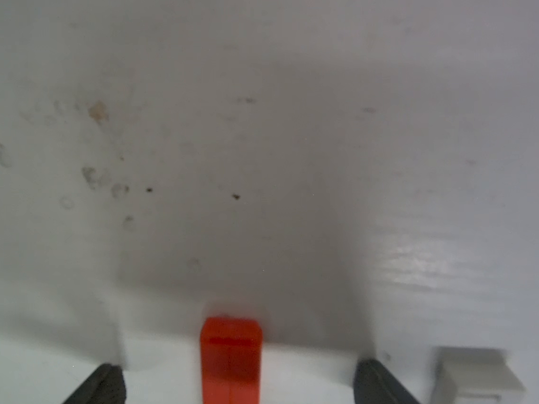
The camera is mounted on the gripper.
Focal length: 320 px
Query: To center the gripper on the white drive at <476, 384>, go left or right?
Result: Right
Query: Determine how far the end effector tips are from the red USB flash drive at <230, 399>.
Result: 0.3 in
